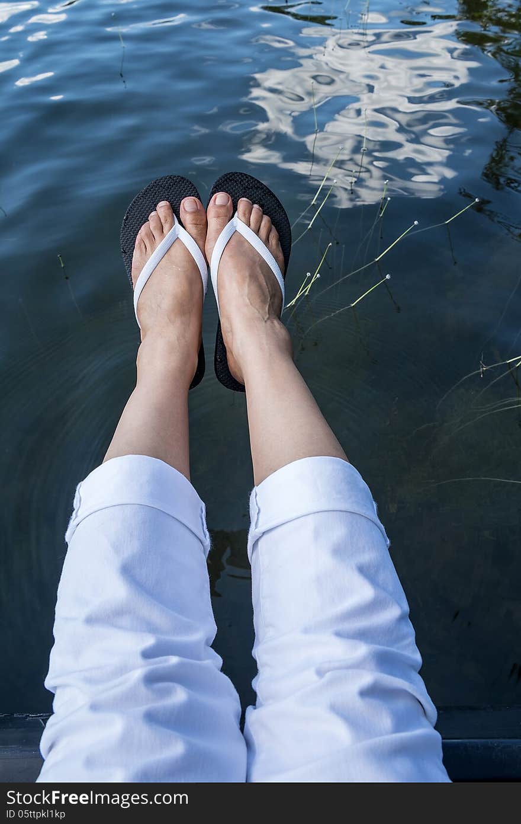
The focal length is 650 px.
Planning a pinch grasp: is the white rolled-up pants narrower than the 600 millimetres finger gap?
yes
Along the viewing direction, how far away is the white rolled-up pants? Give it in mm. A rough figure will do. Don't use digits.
six hundred twelve millimetres
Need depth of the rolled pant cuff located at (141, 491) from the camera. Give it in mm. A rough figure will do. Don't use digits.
six hundred eighty-one millimetres
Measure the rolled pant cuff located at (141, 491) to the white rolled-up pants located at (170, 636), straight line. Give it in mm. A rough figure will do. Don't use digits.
one hundred fifty millimetres
